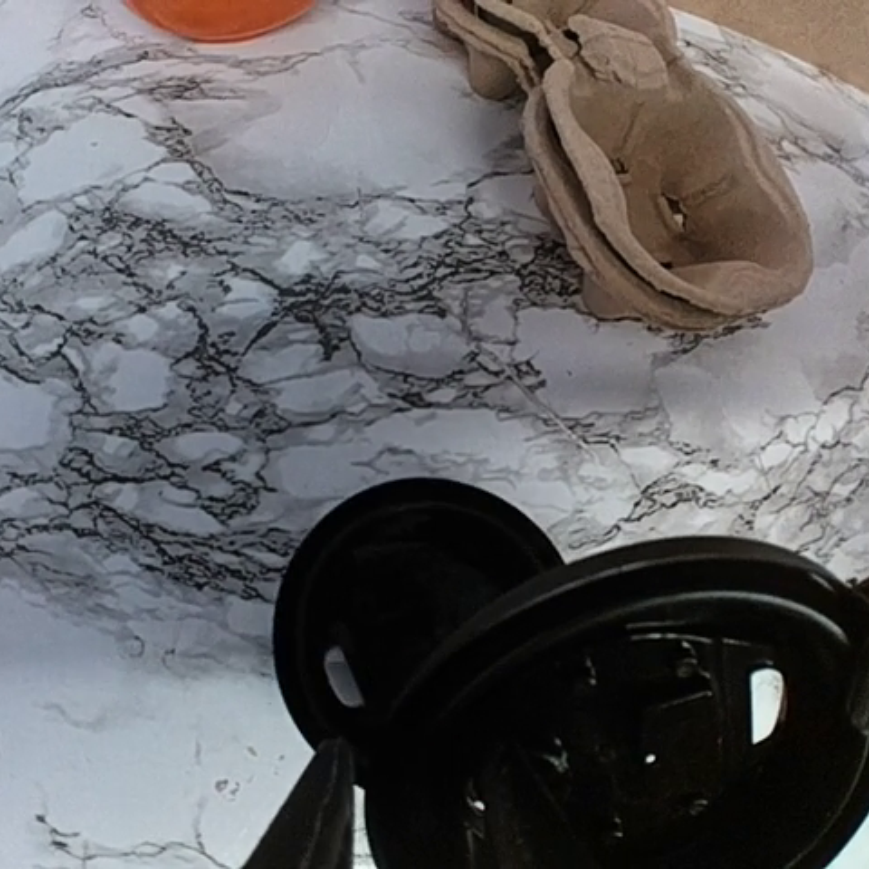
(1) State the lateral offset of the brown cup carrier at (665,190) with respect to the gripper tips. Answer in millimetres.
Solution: Around 102 mm right.
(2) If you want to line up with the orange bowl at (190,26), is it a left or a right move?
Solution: Left, I think.
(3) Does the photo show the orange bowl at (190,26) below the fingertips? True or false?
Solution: False.
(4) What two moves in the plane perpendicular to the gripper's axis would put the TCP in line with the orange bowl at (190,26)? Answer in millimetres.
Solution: Move the gripper 86 mm left and 156 mm up.
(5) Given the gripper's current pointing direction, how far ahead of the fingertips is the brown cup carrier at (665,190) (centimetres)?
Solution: Around 18.3 cm forward.
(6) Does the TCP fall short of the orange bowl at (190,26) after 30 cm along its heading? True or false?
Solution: false
